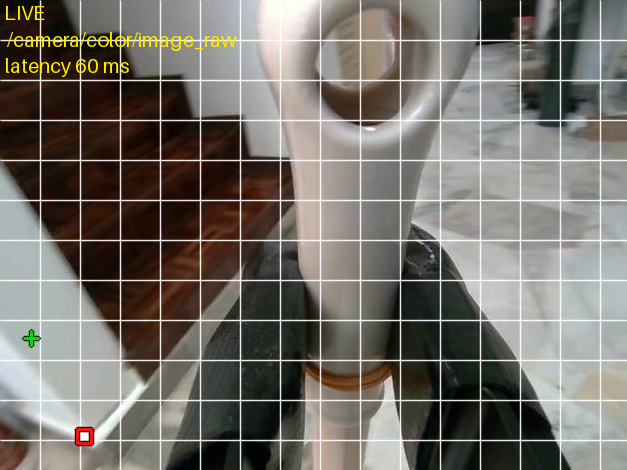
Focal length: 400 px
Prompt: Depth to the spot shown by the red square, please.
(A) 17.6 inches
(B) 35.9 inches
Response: B

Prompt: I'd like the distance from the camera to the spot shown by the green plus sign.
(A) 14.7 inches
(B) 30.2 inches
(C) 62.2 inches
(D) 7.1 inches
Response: B

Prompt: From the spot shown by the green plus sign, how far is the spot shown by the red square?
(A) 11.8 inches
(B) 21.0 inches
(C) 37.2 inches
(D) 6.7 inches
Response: A

